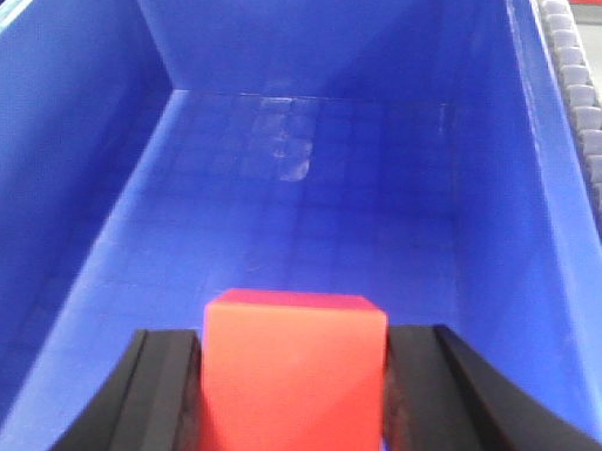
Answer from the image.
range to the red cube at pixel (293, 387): 10.9 centimeters
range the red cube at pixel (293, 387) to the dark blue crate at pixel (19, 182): 35.7 centimeters
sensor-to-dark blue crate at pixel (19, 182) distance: 40.2 centimeters
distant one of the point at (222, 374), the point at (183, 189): the point at (183, 189)
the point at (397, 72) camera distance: 56.2 centimeters
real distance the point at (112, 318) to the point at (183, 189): 13.9 centimeters
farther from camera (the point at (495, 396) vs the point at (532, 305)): the point at (532, 305)
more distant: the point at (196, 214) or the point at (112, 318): the point at (196, 214)
